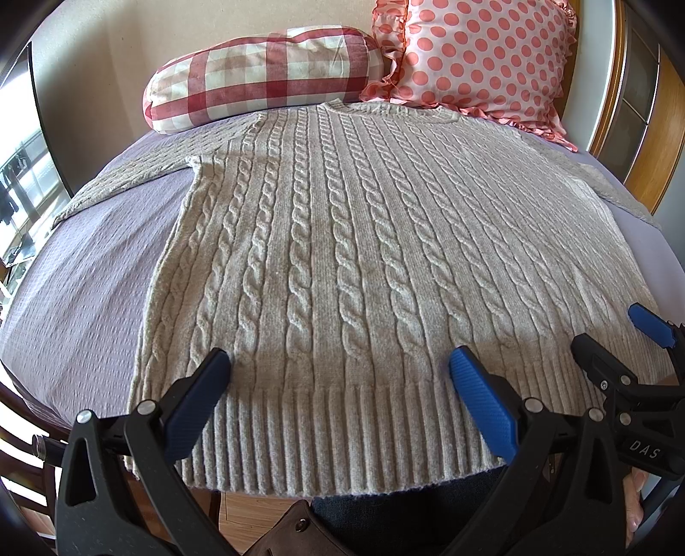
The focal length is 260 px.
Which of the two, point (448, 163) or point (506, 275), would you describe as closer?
point (506, 275)

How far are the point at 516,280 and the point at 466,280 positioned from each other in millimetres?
38

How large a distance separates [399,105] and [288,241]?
0.340 metres

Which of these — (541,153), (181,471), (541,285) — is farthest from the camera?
(541,153)

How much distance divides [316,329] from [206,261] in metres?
0.085

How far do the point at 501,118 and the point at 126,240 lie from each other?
0.652m

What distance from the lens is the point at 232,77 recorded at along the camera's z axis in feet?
0.964

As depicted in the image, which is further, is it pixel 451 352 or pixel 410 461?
pixel 451 352

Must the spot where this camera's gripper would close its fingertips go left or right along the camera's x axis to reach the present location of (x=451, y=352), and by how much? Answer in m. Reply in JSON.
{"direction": "right", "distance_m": 0.052}

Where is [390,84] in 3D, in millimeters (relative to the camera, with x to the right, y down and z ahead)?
(85, -339, 349)

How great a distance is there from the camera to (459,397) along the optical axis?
0.327 ft

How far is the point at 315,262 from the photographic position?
148 millimetres

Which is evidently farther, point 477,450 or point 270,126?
point 270,126

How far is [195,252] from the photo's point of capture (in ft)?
0.502

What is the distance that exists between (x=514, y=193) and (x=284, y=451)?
0.270 m

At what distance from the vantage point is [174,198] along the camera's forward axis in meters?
0.206

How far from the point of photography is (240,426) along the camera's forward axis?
9.3 cm

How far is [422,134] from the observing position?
278 millimetres

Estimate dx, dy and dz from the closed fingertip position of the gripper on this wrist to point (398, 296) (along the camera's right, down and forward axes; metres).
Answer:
(0.030, -0.027, 0.003)

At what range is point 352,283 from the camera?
13.8 cm

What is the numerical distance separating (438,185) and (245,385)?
202 mm

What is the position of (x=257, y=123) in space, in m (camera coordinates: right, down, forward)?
(-0.109, -0.208, 0.288)

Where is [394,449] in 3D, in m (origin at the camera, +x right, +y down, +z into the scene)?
(0.022, 0.068, 0.088)

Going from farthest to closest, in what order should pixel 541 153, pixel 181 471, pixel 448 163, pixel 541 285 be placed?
pixel 541 153 > pixel 448 163 > pixel 541 285 > pixel 181 471

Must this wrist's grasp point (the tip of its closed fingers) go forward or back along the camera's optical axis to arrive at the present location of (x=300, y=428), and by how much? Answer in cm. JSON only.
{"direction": "back", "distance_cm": 3.6}

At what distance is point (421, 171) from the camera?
21.6cm

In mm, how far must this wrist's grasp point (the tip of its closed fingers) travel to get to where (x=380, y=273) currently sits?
47
